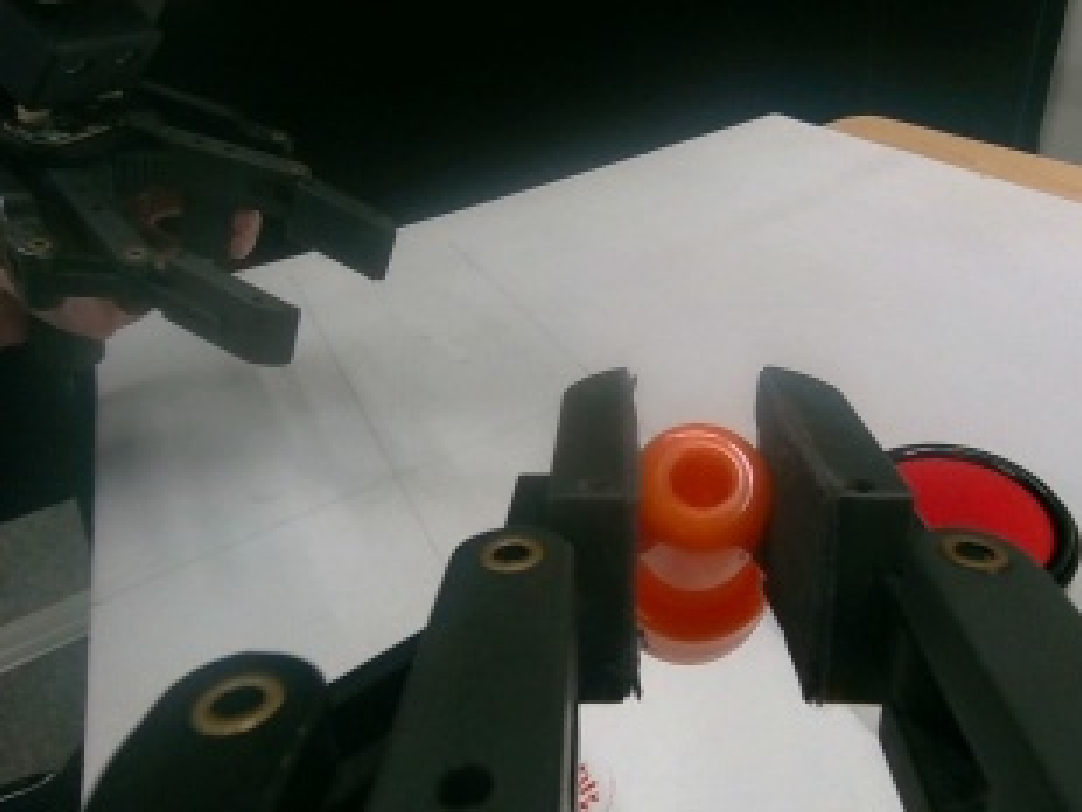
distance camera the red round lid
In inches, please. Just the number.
9.4
